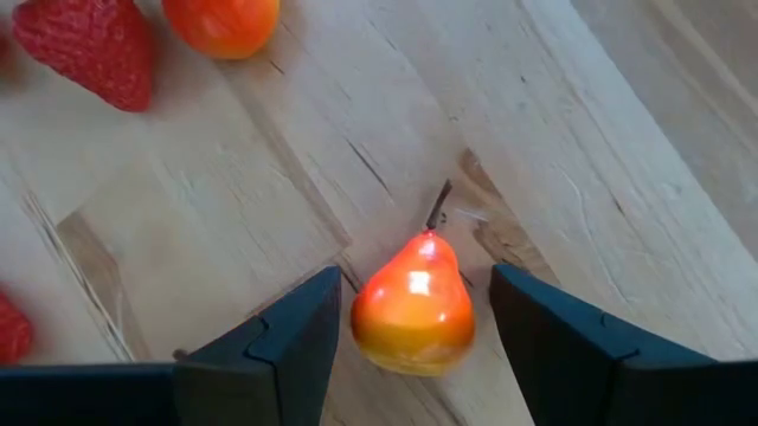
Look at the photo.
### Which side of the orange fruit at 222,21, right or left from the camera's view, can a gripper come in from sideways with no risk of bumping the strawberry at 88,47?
right

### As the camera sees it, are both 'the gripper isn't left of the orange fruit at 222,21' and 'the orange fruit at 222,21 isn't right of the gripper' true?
yes

